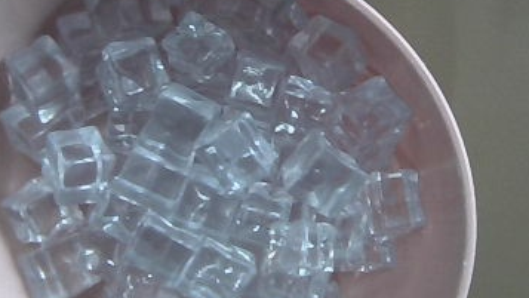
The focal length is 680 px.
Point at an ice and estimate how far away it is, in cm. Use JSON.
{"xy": [328, 54], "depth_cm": 26.7}
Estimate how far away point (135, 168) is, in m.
0.270
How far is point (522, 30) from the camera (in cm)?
31.3
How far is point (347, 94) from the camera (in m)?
0.271
